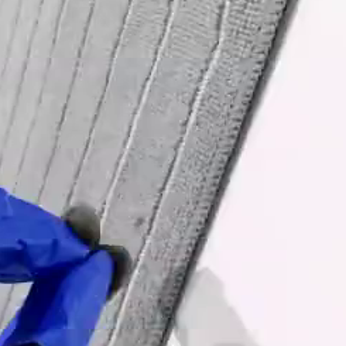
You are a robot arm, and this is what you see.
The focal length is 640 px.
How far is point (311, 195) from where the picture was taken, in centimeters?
12.1 cm
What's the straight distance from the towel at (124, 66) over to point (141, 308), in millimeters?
71 mm
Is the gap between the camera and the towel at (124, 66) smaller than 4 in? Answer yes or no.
No
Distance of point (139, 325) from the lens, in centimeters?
16.2 cm
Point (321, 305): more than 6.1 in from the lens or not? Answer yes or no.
No
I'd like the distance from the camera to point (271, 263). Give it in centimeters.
12.7 cm
